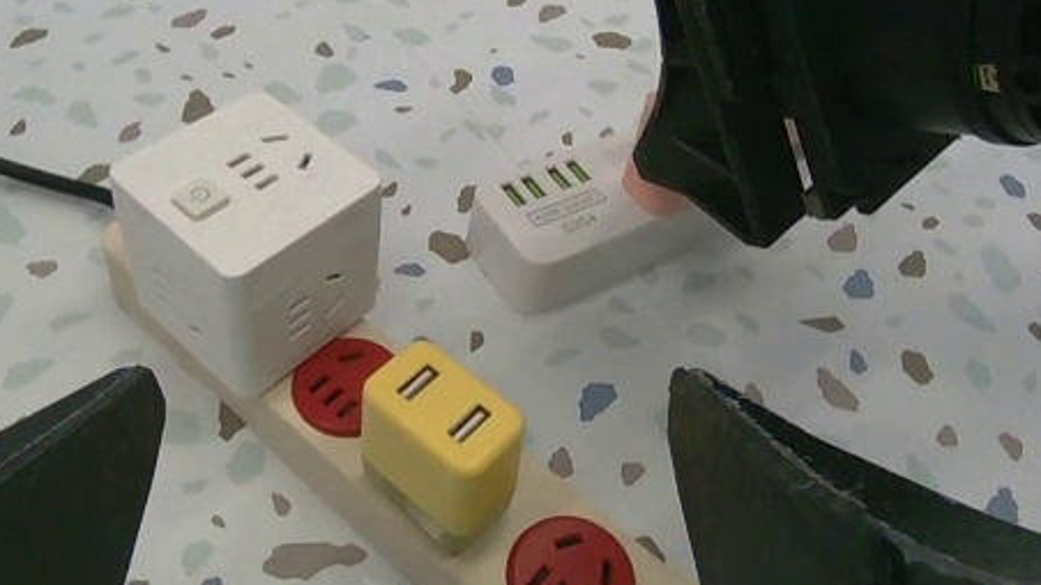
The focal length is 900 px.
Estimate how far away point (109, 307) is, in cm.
33.4
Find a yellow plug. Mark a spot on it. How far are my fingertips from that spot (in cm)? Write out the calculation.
Where the fingertips would meet: pixel (411, 388), depth ~ 14.8 cm
Yellow plug: pixel (438, 434), depth ~ 22.4 cm
Forward = object depth - fingertip depth = 22.4 - 14.8 = 7.6 cm
Right of the fingertips ~ 0.2 cm
Down from the fingertips ~ 2.4 cm
Total distance = sqrt(forward**2 + right**2 + down**2) = sqrt(7.6**2 + 0.2**2 + 2.4**2) = 8.0 cm
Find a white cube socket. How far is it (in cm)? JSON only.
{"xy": [249, 219], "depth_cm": 24.9}
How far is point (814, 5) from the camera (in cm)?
22.3
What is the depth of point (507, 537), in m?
0.258
